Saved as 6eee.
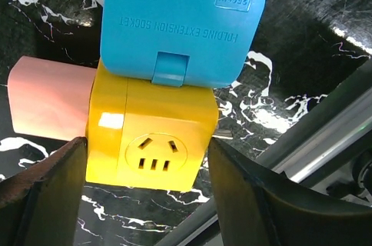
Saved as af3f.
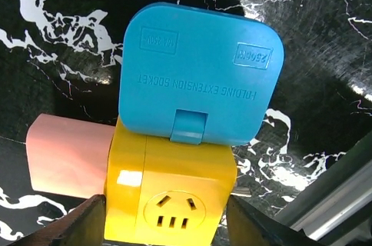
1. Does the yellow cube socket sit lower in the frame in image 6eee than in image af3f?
no
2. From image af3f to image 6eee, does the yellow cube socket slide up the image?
yes
